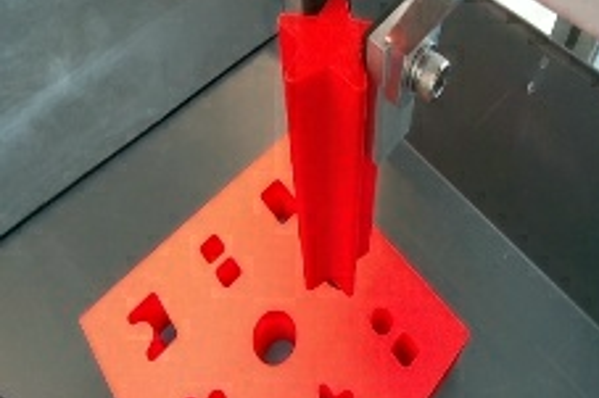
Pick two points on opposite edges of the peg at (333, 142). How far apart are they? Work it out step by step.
Real size ≈ 2.6 cm
Edge pixels: (292, 145), (371, 140)
Size in pixels = √((371 - 292)² + (145 - 140)²) = 79 px
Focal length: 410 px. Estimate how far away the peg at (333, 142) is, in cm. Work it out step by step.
Depth = focal length · real size / size in pixels = 410 · 2.6 / 79 = 13.5 cm
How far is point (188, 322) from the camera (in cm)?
33.8
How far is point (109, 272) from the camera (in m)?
0.412
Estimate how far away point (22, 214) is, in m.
0.437
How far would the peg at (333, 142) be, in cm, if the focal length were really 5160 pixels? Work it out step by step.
Depth = focal length · real size / size in pixels = 5160 · 2.6 / 79 = 169.8 cm
